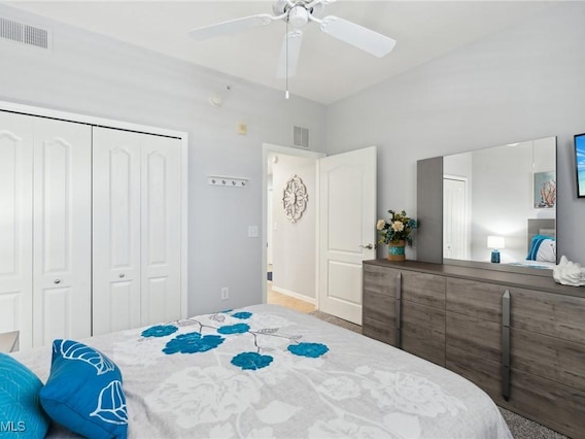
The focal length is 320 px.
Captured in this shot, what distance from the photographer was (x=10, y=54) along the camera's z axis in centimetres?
233

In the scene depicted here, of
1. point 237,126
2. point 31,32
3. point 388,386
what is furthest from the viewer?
point 237,126

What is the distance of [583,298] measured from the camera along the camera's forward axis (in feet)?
5.97

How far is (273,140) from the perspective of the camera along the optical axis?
3.83 metres

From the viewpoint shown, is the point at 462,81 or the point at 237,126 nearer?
the point at 462,81

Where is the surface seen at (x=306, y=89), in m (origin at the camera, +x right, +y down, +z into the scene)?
(0.17, -1.59, 3.85)

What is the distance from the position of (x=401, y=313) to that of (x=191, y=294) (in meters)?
2.04

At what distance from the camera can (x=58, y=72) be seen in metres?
2.51

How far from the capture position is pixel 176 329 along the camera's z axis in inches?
72.4

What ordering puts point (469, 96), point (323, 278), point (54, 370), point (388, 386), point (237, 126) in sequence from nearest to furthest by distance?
point (54, 370) → point (388, 386) → point (469, 96) → point (237, 126) → point (323, 278)

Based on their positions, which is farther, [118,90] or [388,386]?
[118,90]

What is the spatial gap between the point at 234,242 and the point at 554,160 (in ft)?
9.49

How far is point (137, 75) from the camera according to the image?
114 inches

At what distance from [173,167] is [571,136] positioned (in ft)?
10.6

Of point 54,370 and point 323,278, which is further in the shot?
point 323,278

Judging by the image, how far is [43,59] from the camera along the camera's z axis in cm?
245

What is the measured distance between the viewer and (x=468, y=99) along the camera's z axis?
9.63 ft

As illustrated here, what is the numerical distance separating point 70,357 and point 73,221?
187 centimetres

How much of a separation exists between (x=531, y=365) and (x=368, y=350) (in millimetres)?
1270

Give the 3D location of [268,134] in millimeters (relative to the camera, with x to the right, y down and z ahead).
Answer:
(-295, -1023, 3790)

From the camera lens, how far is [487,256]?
2741 mm

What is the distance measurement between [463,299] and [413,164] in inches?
61.3

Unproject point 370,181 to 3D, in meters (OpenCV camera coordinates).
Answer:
(0.88, -0.43, 3.61)
